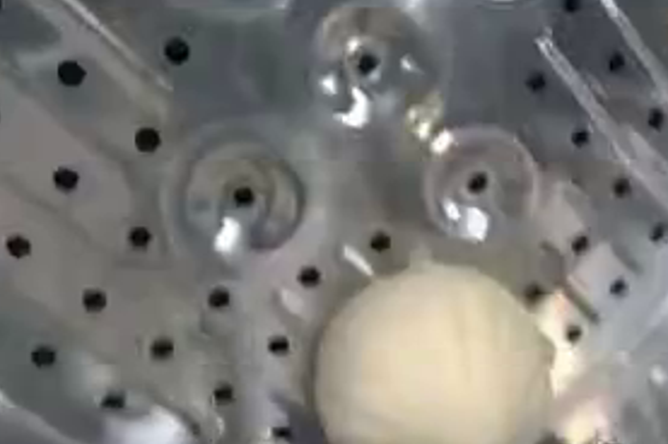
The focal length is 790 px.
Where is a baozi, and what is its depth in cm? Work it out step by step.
Pixel: (432, 384)
Endpoints: (314, 384), (551, 384)
Apparent span = 551 − 314 = 237 px
Physical span ≈ 7.0 cm
Depth = focal length × physical span ÷ apparent span = 790 × 7.0 ÷ 237 = 23.3 cm
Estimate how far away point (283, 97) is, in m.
0.215
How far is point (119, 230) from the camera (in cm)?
21.5
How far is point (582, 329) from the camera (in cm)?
27.6
